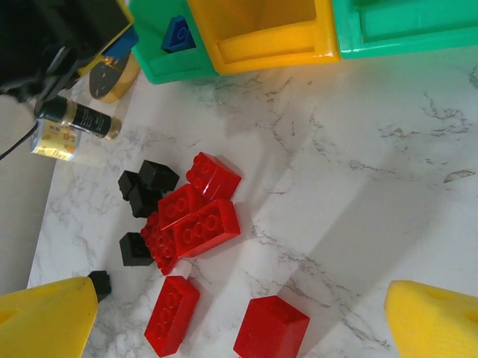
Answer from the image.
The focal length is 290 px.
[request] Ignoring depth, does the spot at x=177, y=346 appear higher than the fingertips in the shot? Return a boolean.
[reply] False
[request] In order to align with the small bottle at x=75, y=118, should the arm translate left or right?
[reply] left
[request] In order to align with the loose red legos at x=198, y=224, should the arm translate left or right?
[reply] left
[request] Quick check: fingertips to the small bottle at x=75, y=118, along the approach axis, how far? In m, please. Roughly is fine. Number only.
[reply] 0.33
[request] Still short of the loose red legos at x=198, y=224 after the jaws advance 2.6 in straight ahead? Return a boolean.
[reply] True
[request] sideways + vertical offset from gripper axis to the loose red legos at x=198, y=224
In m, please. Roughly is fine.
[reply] 0.04 to the left, 0.07 down
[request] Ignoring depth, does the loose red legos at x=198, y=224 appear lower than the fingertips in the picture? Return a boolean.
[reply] False
